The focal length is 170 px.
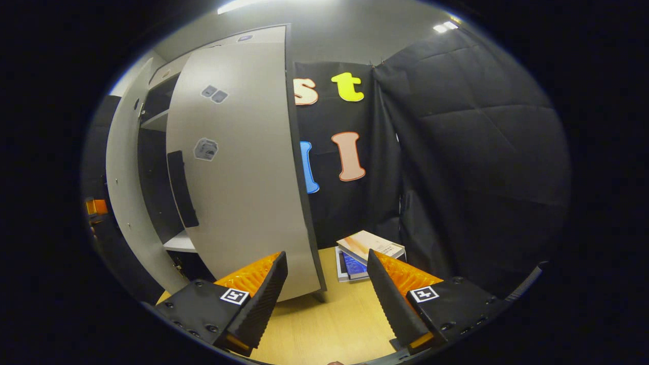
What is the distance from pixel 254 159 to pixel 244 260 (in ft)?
0.75

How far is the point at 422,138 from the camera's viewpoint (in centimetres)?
67.8

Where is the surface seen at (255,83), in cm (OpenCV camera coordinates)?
(-13.1, -21.5, 23.4)

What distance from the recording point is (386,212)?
36.08 inches

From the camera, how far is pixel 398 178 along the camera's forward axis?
0.90 metres

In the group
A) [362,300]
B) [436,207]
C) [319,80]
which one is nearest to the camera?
[362,300]

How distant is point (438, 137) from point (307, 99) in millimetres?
694

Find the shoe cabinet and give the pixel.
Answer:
[123,166]

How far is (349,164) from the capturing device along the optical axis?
0.87 m

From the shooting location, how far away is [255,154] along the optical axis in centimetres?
26.1

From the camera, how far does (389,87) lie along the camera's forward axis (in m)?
0.78

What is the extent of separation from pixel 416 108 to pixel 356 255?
32.16 inches

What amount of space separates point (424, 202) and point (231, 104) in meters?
0.94

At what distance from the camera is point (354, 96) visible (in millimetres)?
870

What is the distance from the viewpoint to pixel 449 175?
564mm

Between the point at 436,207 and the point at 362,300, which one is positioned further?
the point at 436,207

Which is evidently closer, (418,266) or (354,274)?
(354,274)

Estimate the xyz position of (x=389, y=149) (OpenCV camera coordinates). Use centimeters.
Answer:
(38.4, -22.7, 89.6)
